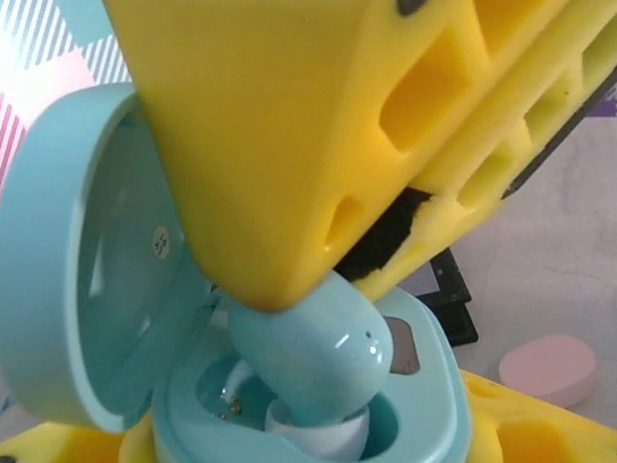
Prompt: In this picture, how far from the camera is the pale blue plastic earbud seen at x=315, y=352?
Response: 5.6 centimetres

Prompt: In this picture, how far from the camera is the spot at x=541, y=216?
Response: 48.5 centimetres

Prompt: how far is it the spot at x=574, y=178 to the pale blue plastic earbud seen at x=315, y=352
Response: 54.2 centimetres

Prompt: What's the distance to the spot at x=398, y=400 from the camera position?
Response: 6.4 centimetres

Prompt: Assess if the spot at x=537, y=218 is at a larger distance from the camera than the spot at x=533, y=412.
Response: Yep

